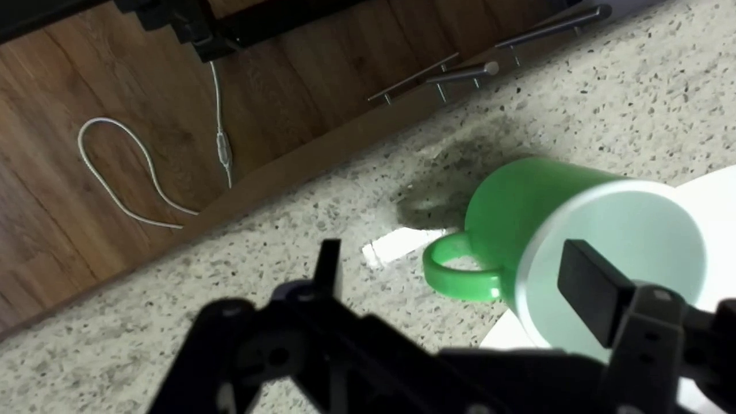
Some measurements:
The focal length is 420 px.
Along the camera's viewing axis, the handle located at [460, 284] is 17.2 centimeters out.
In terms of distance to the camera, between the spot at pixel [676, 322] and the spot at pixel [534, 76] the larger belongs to the spot at pixel [534, 76].
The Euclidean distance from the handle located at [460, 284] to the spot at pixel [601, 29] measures 17.3 centimeters.
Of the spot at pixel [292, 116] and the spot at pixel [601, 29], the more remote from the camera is the spot at pixel [292, 116].
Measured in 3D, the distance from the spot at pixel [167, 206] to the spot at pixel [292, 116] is 38.1 centimeters.
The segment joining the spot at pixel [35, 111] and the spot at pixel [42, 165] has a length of 12.6 centimeters.
